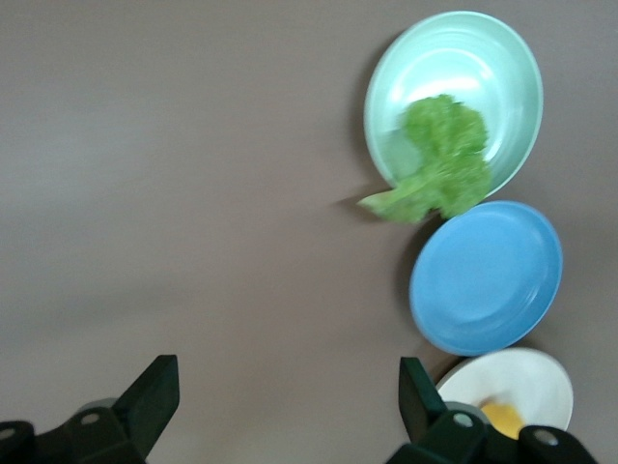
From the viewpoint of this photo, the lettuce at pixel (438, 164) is 0.408 m away.
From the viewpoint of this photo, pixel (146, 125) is 0.375 m away.
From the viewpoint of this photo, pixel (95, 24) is 0.347 m away.
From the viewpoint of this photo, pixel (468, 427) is 0.101 m away.
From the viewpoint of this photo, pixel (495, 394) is 0.517 m away.
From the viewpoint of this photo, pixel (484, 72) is 0.410 m away.
